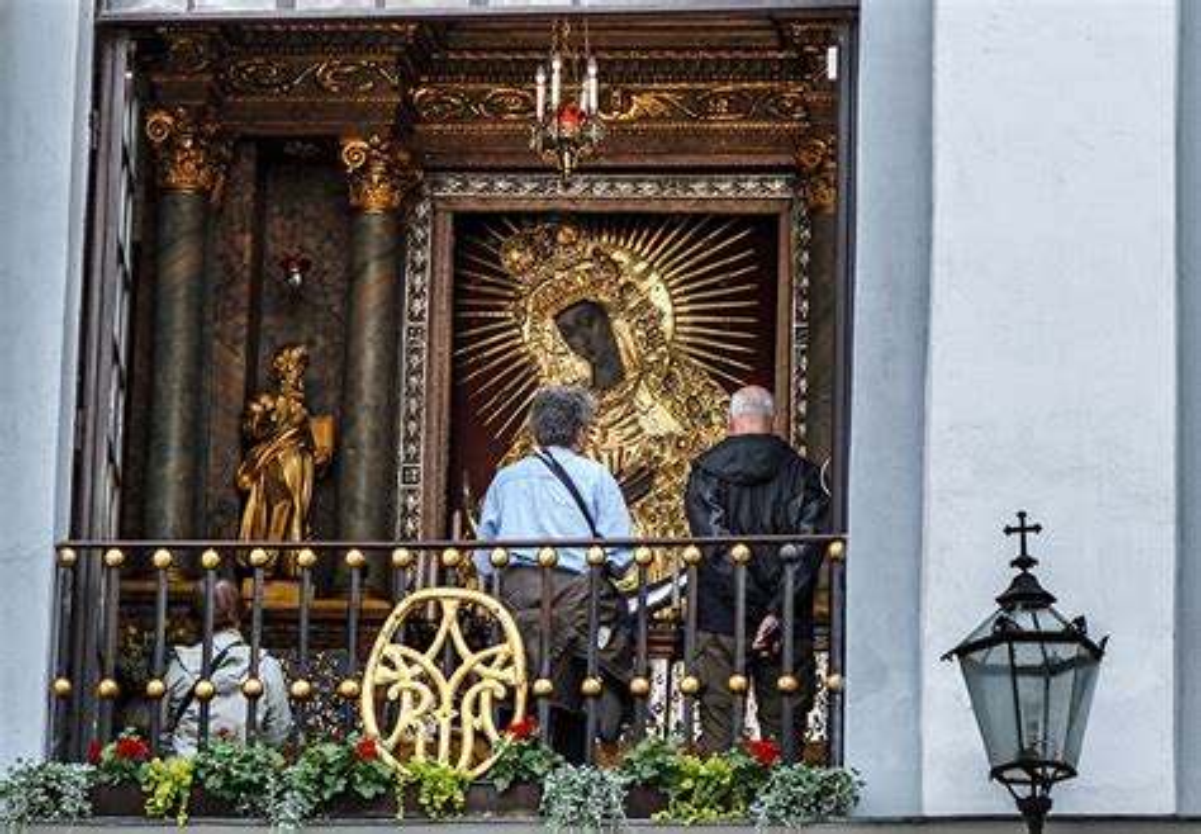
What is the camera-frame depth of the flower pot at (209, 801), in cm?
1480.5
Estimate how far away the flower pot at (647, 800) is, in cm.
1460.2
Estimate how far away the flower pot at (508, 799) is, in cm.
1470.3
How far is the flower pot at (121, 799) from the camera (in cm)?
1485.9
